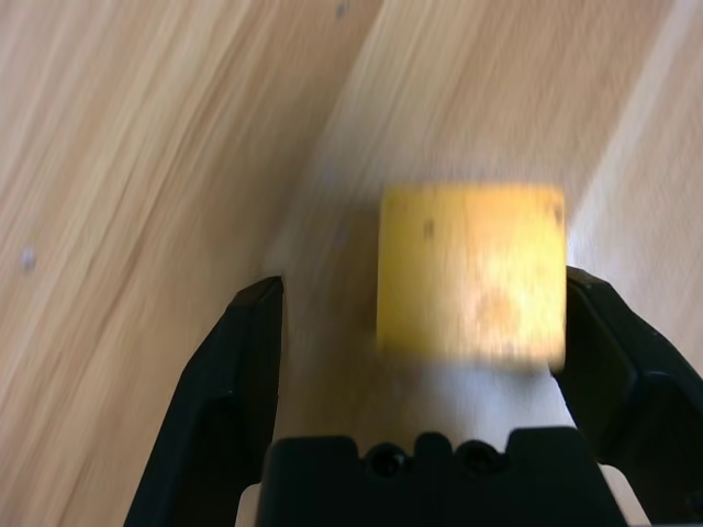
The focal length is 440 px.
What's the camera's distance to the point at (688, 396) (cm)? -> 6.9cm
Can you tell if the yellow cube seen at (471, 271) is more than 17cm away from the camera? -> nope
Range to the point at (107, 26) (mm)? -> 143mm
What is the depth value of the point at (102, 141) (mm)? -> 142mm
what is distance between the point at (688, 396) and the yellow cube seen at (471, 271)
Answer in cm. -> 4.1cm
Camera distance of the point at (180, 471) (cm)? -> 6.4cm
